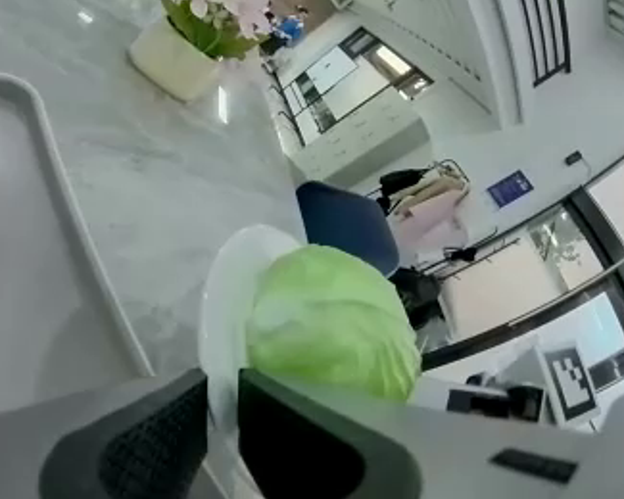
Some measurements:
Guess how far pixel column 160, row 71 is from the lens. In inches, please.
approx. 11.9 inches
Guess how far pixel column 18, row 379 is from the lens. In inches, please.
approx. 3.4 inches
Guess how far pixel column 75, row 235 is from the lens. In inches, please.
approx. 5.2 inches
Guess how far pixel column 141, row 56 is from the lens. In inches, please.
approx. 11.2 inches
